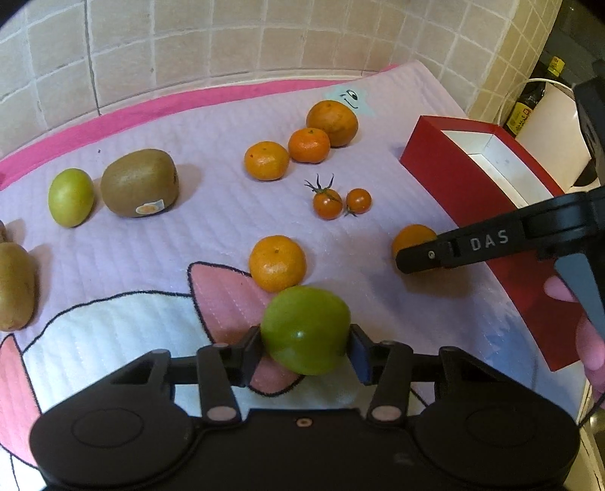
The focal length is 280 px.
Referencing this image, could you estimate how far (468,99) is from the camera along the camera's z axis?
0.365 m

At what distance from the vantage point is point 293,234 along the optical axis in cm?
21.5

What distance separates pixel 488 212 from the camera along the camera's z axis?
0.226 m

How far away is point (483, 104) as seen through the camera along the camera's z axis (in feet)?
1.252

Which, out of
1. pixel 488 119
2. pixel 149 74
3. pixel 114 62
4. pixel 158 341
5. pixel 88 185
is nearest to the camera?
pixel 158 341

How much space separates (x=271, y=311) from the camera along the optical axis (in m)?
0.139

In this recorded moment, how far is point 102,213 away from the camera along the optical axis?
0.625 feet

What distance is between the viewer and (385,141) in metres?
0.331

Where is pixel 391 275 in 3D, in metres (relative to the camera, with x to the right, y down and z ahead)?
(0.067, 0.008, 0.211)

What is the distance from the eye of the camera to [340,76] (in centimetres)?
41.9

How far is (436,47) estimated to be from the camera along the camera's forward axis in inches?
13.83

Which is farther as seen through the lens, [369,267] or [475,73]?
[475,73]

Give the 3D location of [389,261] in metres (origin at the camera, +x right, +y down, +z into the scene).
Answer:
(0.068, -0.003, 0.219)

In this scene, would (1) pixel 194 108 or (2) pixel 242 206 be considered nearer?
(2) pixel 242 206

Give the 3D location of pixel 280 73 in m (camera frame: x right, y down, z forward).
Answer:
(-0.037, -0.291, 0.358)

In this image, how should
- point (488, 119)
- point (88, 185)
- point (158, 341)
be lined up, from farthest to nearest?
point (488, 119) > point (88, 185) > point (158, 341)

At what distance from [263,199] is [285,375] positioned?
0.142 meters

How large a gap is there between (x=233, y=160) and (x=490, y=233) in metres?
0.224

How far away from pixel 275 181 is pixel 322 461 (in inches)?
9.09

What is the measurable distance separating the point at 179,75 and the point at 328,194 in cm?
26.2

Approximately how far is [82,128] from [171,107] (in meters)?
0.113

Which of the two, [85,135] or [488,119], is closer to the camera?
[85,135]

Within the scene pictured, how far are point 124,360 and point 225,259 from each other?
0.097m
